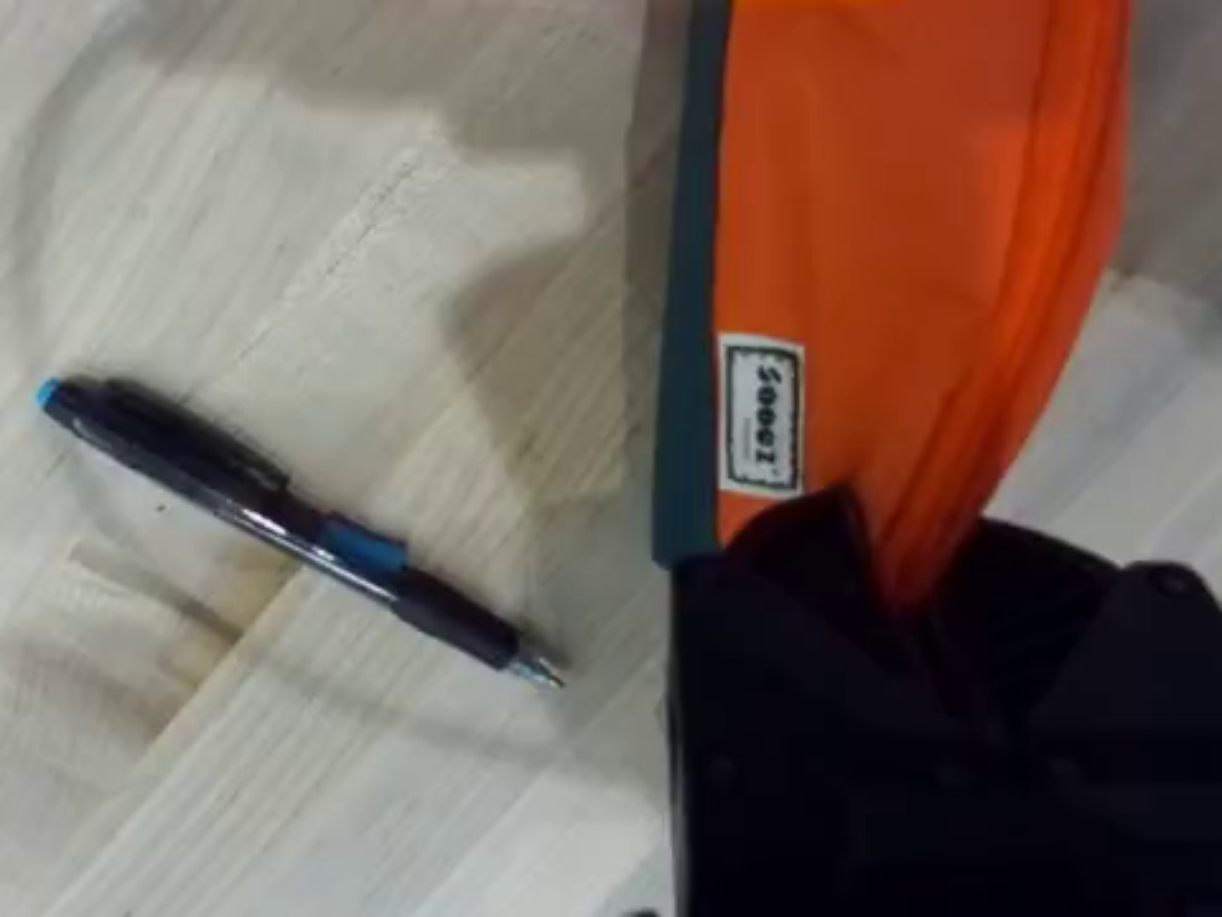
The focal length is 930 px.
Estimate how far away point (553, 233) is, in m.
0.23
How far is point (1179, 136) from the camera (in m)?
0.25
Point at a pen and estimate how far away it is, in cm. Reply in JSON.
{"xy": [166, 444], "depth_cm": 22.1}
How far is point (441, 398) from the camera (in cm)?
23.7
